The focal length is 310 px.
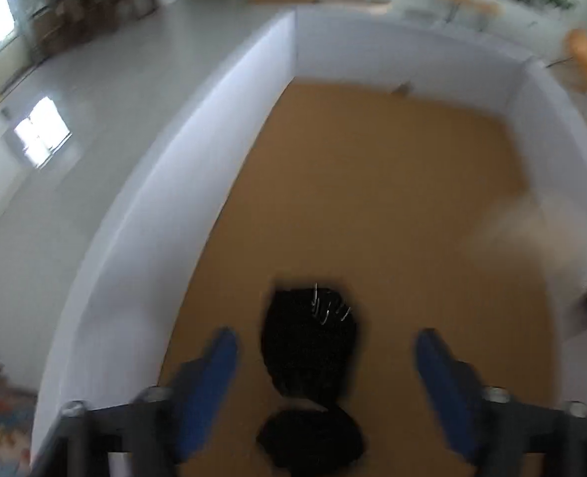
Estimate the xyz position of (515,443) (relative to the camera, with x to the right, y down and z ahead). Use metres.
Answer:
(0.051, 0.048, 0.045)

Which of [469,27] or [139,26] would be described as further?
[139,26]

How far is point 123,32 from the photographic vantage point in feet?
8.32

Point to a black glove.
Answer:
(311, 347)

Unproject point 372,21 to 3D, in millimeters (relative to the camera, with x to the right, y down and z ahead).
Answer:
(82, -249, 276)

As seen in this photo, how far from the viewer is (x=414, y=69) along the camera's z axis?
0.30 metres

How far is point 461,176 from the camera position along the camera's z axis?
279mm

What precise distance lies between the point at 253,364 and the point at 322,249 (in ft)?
0.34

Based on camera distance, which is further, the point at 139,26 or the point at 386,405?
the point at 139,26

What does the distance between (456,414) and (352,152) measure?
272 mm

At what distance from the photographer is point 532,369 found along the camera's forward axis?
0.551 ft

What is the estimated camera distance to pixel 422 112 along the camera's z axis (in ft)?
1.09

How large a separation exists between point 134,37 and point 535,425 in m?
3.52

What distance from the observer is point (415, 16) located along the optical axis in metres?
1.96

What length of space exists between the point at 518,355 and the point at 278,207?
23.6 cm

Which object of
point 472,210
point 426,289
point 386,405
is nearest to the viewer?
point 386,405

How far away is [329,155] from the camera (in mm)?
299

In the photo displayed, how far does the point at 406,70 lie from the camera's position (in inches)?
12.19

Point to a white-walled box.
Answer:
[560, 119]
